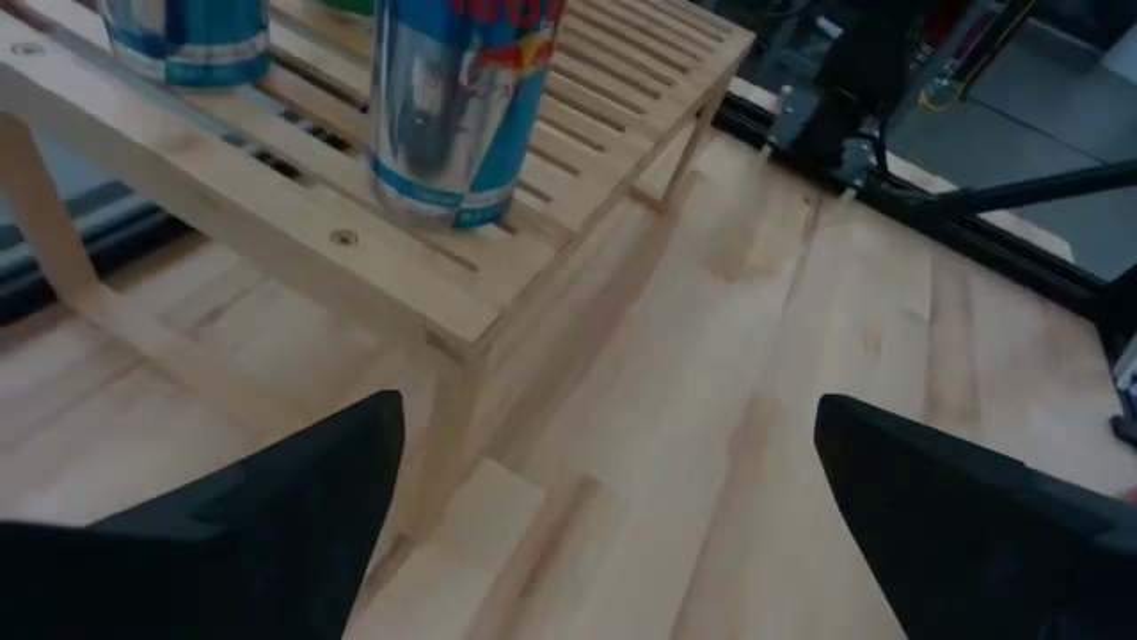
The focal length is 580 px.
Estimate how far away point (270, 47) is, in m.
0.25
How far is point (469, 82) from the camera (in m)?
0.16
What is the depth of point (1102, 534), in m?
0.06
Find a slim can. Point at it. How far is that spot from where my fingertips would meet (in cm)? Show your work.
Where the fingertips would meet: at (625, 426), depth ≈ 11.0 cm
Slim can: at (464, 50), depth ≈ 15.3 cm
Ahead = object depth − fingertip depth = 15.3 − 11.0 = 4.3 cm
Right of the fingertips ≈ -3.9 cm
Down from the fingertips ≈ -9.3 cm
Straight-line distance = √(ahead² + right² + down²) = √(4.3² + (-3.9)² + (-9.3)²) = 11.0 cm
